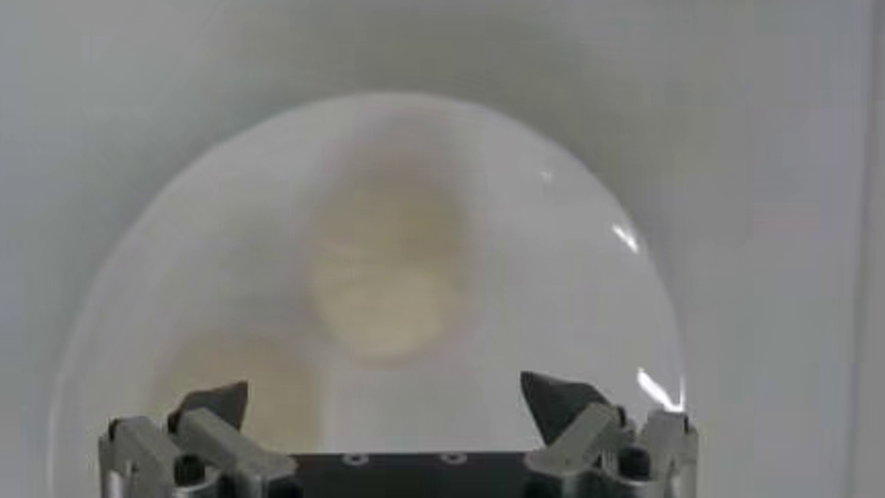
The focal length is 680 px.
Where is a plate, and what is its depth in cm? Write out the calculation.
Pixel: (255, 289)
Edge pixels: (55, 406), (622, 211)
Size in the image = √((622 − 55)² + (406 − 211)²) = 600 px
Physical size ≈ 28.7 cm
Distance = focal length × physical size / size in the image = 680 × 28.7 / 600 = 32.5 cm
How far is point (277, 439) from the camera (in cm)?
31.6
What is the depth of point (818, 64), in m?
0.430
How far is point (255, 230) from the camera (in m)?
0.309
